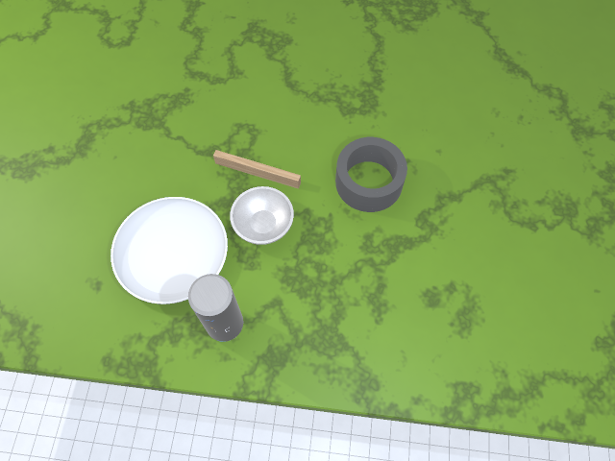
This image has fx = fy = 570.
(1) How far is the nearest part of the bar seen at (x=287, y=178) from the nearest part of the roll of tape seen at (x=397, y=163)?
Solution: About 2.1 inches.
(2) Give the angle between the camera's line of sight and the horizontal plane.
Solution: About 65°.
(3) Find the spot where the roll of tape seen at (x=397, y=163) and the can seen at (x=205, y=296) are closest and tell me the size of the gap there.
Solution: About 9.2 inches.
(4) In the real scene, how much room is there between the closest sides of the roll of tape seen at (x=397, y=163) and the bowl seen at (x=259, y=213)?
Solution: About 3.1 inches.
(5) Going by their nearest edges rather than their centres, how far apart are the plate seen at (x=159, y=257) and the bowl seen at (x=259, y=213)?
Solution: About 0.5 inches.
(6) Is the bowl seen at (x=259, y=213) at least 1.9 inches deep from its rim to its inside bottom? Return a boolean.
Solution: False
